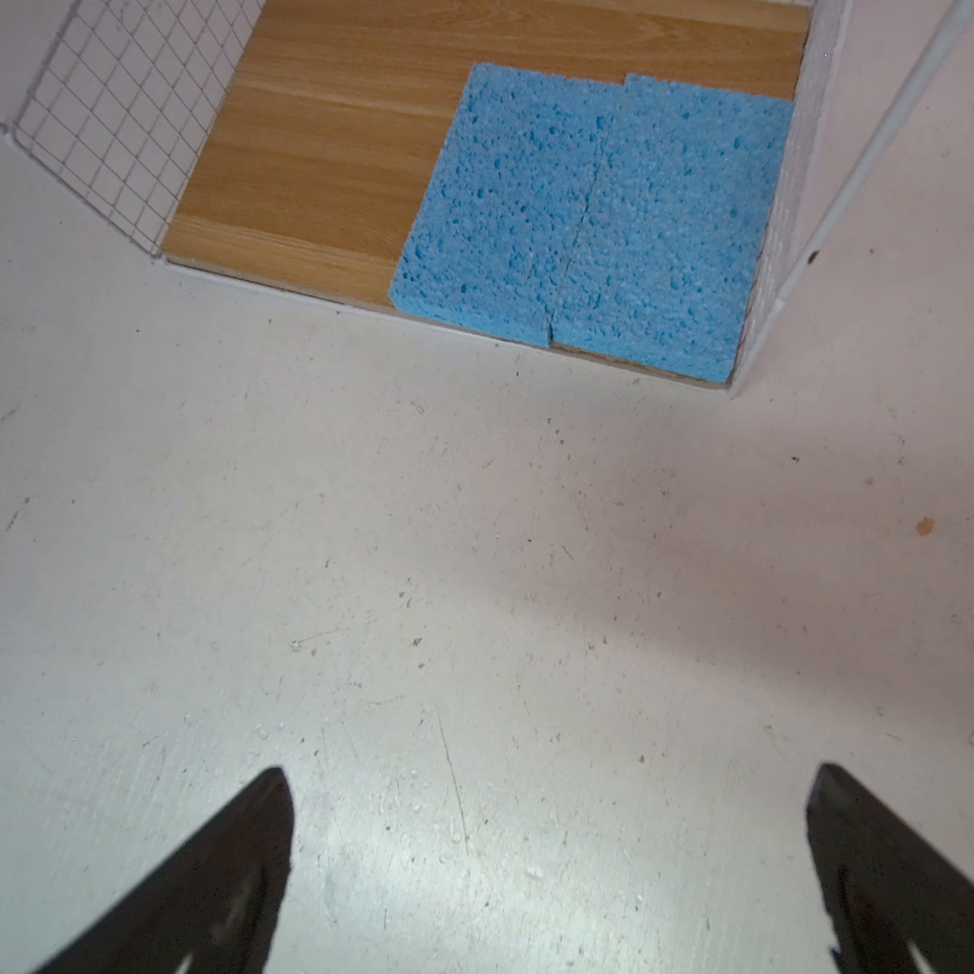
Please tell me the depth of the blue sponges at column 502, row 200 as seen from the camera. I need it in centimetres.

24.6 centimetres.

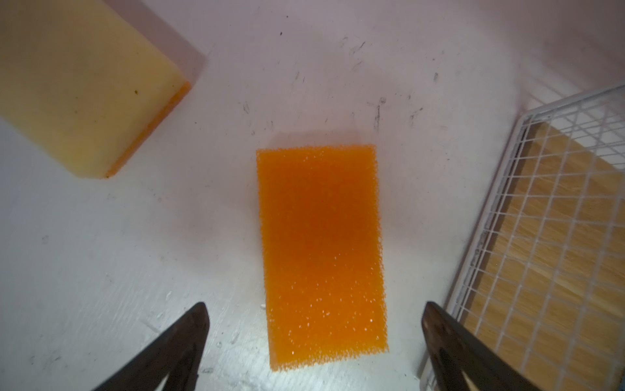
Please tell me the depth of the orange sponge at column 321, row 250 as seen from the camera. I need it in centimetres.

12.6 centimetres.

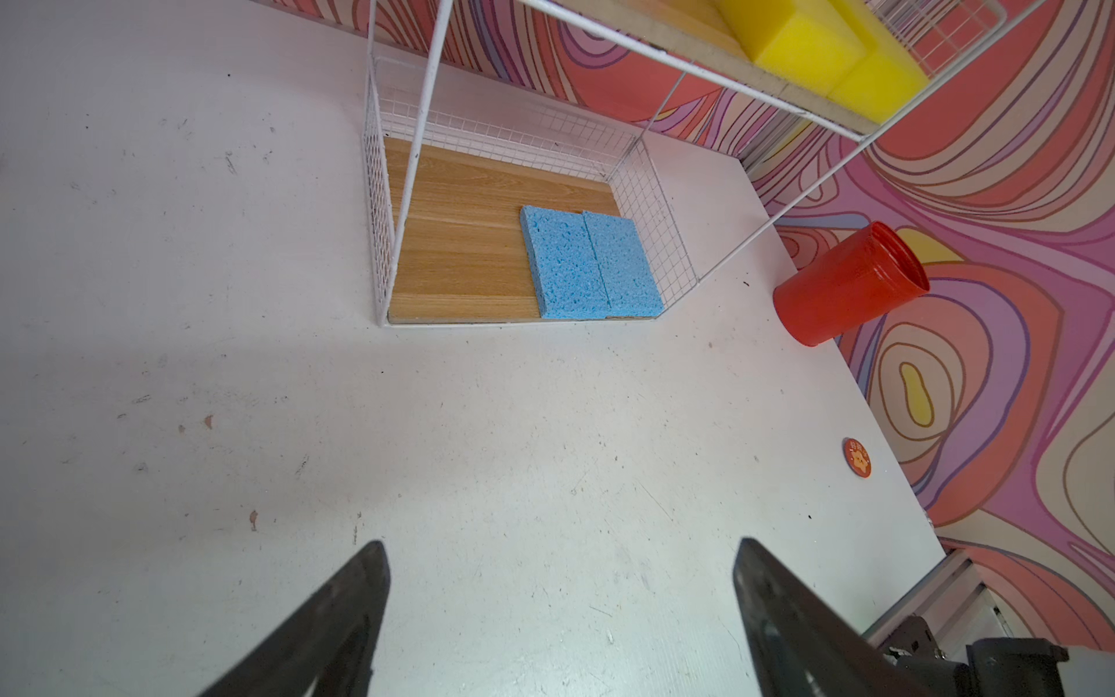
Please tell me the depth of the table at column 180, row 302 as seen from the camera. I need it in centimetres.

26.0 centimetres.

